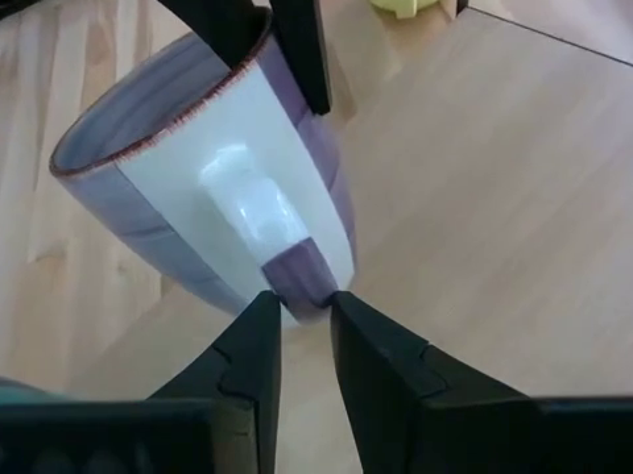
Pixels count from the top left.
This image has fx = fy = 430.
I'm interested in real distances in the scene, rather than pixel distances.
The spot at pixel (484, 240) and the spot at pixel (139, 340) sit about 19.9 cm from each other.
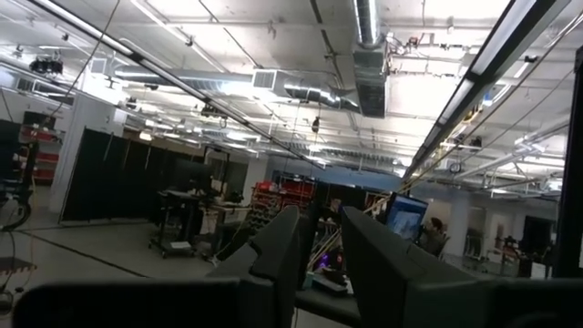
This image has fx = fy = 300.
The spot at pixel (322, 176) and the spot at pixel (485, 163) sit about 283.6 cm from each other.
